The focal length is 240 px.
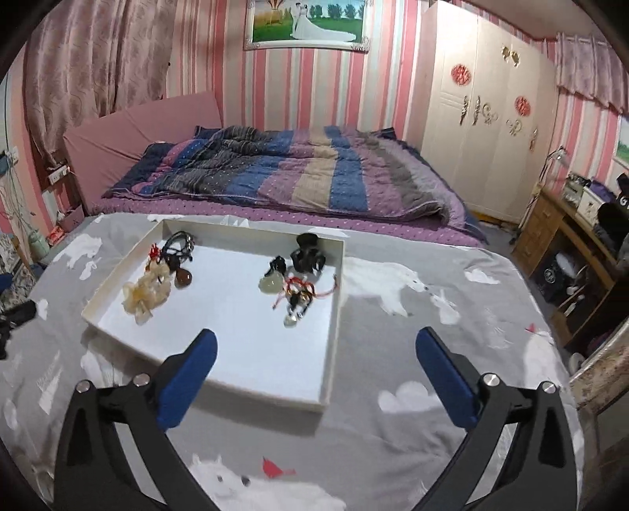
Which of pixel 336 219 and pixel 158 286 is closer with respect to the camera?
pixel 158 286

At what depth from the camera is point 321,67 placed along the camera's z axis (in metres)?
1.99

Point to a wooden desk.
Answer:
(558, 239)

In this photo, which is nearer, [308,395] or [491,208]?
[308,395]

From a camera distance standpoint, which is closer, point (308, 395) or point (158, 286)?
point (308, 395)

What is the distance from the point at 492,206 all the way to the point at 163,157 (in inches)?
121.24

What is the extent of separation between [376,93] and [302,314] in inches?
105.63

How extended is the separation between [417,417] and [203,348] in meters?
0.23

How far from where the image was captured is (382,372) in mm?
238

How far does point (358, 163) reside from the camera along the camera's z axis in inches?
55.55

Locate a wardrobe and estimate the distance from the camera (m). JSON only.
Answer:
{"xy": [482, 114], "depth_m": 1.545}

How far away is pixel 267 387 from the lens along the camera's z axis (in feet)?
0.71

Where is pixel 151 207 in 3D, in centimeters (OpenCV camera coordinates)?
(-84.1, -26.2, 101.9)

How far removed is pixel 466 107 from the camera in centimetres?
154.7

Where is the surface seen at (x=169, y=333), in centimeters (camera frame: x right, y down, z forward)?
(-18.0, 9.3, 24.9)

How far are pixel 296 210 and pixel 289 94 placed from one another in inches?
80.27

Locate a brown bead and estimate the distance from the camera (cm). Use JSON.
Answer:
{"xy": [184, 277], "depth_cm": 31.1}

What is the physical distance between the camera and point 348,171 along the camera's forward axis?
1286mm

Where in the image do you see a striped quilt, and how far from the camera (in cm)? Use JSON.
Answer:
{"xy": [299, 173], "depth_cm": 121.9}

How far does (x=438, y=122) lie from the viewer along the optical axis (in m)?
1.71

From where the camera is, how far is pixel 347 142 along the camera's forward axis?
1801mm
